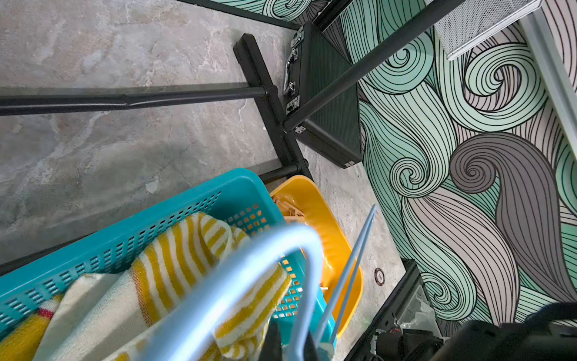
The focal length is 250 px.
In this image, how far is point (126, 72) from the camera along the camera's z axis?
0.371 m

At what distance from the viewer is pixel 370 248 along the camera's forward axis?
24.83 inches

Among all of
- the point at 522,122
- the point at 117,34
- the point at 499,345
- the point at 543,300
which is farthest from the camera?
the point at 543,300

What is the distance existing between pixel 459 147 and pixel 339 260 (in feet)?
1.372

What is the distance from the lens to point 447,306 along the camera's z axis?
73.0 centimetres

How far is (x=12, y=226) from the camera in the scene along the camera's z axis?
25.1cm

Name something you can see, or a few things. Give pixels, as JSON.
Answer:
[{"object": "pale-blue wire hanger", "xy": [230, 270]}]

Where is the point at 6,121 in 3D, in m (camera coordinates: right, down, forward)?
(-0.307, -0.060, 0.272)

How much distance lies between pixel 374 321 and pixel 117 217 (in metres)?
0.539

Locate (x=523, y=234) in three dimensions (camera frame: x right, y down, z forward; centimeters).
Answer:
(55.0, 11.7, 58.0)

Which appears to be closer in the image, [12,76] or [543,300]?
[12,76]

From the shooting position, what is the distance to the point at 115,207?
31.2 centimetres

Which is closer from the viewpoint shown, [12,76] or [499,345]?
[499,345]

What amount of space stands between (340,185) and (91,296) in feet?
1.698

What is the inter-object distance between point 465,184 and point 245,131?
0.564 m

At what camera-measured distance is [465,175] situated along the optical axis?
24.79 inches

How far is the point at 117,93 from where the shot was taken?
13.92 inches

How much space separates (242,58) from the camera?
20.36 inches
